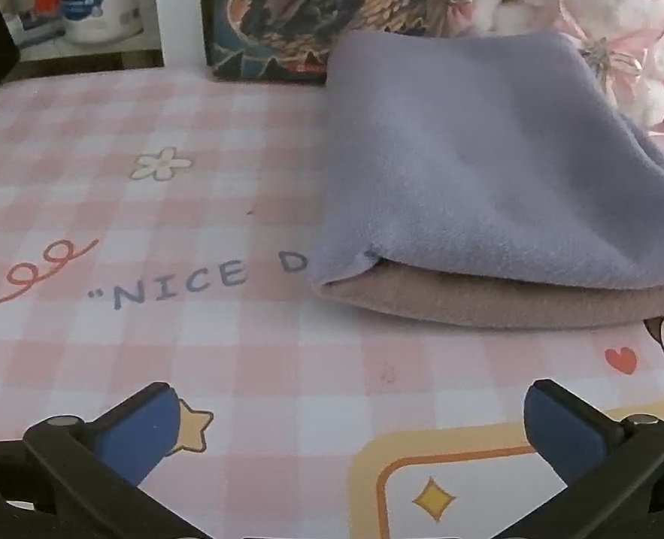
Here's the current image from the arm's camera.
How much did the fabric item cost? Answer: The photo can't show what it cost, so I can't tell.
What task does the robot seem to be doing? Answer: It seems to be folding or handling a piece of cloth on a table.
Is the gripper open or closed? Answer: The gripper is open, with its two fingers spread wide apart.
How much farther from the viewer is the surface at 134,149 than the lavender cloth @ 495,177? Answer: It's 11.3 centimeters deeper.
Quick check: how far is the lavender cloth @ 495,177 from the pink checked mat @ 67,215? Answer: Best guess: 23.3 centimeters.
